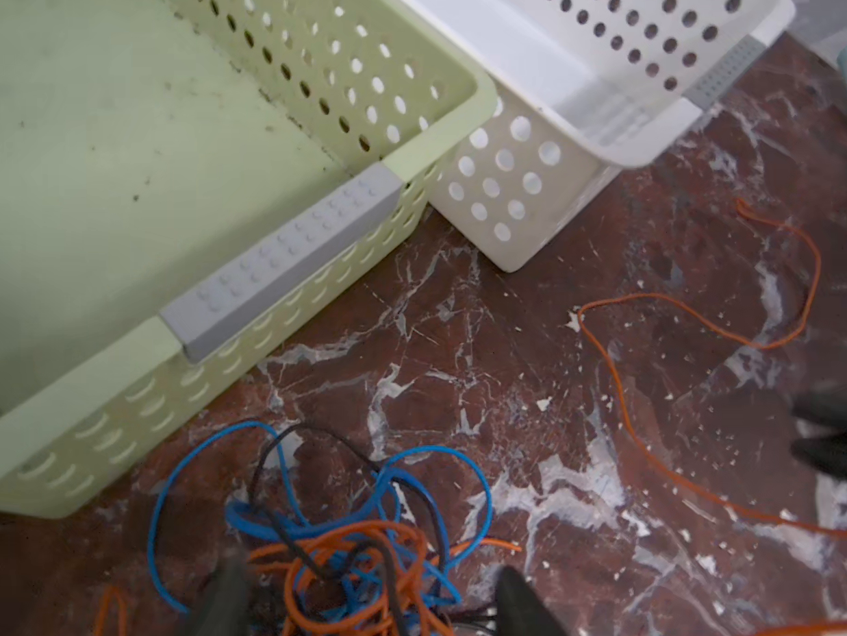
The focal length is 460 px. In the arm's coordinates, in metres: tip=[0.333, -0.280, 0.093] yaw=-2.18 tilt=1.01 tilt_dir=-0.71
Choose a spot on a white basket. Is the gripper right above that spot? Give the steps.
White basket: at (615, 20)
Going straight down, the gripper lands at: (337, 604)
Gap right in the image ≈ 0.175 m
Gap up in the image ≈ 0.319 m
Image right, in the arm's axes = (cos(yaw), sin(yaw)) = (cos(-2.18), sin(-2.18)) = (-0.572, -0.820)
Image up, in the arm's axes = (-sin(yaw), cos(yaw)) = (0.820, -0.572)
Move = gap right · image right + gap up · image up = 0.175 · (-0.572, -0.820) + 0.319 · (0.820, -0.572) = (0.161, -0.326) m
Goal = tip + move = (0.333, -0.280) + (0.161, -0.326) = (0.494, -0.606) m
Length of the move = √(0.161² + (-0.326)²) = 0.364 m
Lined up (within 0.02 m)? 0.364 ≥ 0.02, so no
